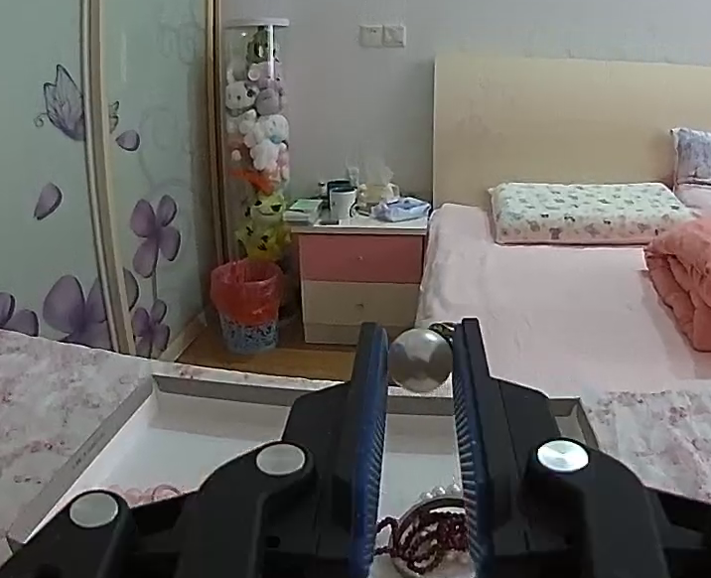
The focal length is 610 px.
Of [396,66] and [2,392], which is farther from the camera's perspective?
[396,66]

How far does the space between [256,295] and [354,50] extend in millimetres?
997

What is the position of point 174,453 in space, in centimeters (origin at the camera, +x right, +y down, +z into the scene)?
(-13.1, 12.2, 42.1)

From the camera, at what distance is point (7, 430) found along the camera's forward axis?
430 mm

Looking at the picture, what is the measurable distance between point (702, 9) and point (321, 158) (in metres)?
1.649

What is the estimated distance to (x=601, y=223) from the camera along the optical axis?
5.822 feet

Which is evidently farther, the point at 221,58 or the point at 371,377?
the point at 221,58

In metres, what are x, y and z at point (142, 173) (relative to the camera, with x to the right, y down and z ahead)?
(-0.691, -0.350, 1.869)

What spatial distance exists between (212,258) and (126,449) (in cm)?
210.9

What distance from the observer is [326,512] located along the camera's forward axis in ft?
0.243

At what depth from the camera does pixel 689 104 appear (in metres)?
1.999

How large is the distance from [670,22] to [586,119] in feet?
1.768

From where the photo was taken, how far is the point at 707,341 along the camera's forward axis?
3.687ft

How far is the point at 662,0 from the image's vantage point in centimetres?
194.6

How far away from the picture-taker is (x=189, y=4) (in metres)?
2.036

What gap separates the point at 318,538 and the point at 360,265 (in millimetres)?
2059

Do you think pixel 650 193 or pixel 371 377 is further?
pixel 650 193

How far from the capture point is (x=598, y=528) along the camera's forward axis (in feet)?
0.203

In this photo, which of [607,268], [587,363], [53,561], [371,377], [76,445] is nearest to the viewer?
[53,561]

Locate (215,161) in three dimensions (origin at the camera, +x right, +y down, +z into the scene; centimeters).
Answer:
(-57.7, -50.7, 243.2)

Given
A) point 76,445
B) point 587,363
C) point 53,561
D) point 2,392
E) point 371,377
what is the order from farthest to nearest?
point 587,363, point 2,392, point 76,445, point 371,377, point 53,561

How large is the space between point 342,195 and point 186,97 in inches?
26.86

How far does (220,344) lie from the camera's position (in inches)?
89.30
